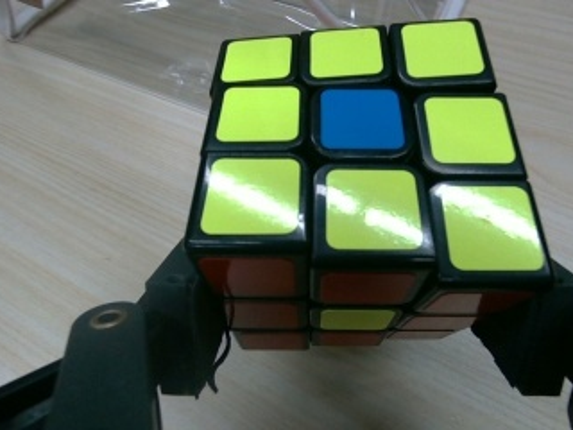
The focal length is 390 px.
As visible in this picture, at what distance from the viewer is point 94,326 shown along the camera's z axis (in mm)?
63

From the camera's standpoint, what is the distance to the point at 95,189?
0.18 metres

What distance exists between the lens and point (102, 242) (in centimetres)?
16.5

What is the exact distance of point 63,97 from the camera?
217 millimetres

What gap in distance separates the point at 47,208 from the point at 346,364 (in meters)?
0.14

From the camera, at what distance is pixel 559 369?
0.211ft

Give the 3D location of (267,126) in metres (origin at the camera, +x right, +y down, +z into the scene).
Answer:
(-0.003, -0.016, 0.071)

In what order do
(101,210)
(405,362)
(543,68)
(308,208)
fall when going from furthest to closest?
(543,68) > (101,210) > (405,362) > (308,208)

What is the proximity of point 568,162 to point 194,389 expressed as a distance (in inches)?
7.21

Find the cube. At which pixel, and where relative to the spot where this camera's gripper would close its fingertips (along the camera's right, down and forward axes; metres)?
(367, 153), offset (-0.002, -0.017, -0.045)

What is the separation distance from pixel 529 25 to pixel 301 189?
0.24 metres

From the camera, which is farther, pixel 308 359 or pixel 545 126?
pixel 545 126

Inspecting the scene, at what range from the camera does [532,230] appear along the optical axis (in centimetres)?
5.9

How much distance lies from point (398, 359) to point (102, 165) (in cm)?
15.5

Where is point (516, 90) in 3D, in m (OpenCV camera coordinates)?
(0.121, -0.065, 0.195)

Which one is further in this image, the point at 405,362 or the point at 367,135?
the point at 405,362

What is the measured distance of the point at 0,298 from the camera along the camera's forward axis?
6.10 inches

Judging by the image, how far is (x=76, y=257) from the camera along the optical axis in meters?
0.16
